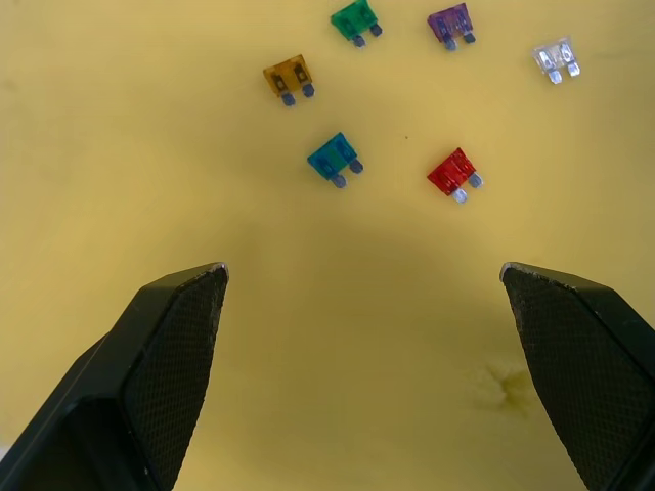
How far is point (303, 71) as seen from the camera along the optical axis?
15.9 cm

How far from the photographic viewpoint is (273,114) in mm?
159

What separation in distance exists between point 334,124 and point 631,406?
5.11 inches

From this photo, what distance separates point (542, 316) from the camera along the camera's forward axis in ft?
0.282

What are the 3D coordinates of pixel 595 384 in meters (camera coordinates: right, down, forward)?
(0.046, 0.025, 0.068)

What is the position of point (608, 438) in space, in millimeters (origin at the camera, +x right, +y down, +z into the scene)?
(46, 32, 64)

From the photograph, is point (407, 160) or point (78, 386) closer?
point (78, 386)

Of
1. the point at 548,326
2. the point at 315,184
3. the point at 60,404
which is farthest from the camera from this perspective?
the point at 315,184

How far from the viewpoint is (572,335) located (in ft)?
0.245

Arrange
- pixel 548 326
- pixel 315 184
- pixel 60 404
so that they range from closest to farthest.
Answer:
pixel 60 404, pixel 548 326, pixel 315 184

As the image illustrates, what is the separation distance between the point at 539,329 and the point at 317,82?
0.403 feet

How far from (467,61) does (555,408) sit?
0.138m

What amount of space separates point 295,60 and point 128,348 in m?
0.131

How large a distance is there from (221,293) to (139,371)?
0.142ft

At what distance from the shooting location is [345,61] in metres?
0.164

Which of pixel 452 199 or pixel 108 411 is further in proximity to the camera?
pixel 452 199

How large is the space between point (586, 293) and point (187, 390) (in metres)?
0.077

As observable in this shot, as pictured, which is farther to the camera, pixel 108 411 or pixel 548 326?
pixel 548 326

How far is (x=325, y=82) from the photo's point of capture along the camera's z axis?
6.38 inches

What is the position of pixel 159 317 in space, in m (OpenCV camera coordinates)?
(-0.028, 0.013, 0.068)

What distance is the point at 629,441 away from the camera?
6.0cm

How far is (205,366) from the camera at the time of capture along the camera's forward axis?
0.088 metres

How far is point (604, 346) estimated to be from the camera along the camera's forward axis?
6.6 centimetres
